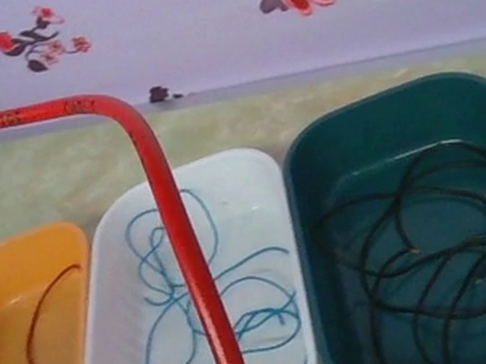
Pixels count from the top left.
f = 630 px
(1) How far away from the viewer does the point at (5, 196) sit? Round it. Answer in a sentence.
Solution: I'd say 28 inches.
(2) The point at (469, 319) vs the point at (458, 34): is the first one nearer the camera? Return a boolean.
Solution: true
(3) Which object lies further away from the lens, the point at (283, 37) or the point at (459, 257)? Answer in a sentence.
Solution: The point at (283, 37) is further away.
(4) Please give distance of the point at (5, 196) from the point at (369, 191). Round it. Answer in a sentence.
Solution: I get 17 inches.
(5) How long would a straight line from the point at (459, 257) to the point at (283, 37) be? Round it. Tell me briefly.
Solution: 12 inches or so.
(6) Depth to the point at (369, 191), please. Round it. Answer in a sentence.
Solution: I'd estimate 20 inches.
